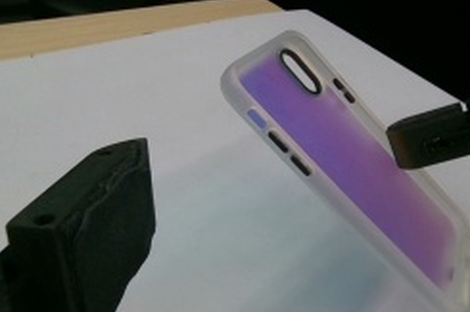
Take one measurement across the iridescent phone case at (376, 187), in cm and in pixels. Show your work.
True size ≈ 14.9 cm
Edge pixels: (250, 52), (466, 283)
Size in the image = sqrt((466 - 250)^2 + (283 - 52)^2) = 316 px
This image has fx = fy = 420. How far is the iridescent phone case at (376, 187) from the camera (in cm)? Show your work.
Distance = focal length * true size / size in the image = 420 * 14.9 / 316 = 19.8 cm
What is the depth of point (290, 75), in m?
0.21
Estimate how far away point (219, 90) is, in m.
0.40
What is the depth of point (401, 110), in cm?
47.8
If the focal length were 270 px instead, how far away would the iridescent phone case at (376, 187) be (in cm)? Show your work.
Distance = focal length * true size / size in the image = 270 * 14.9 / 316 = 12.7 cm
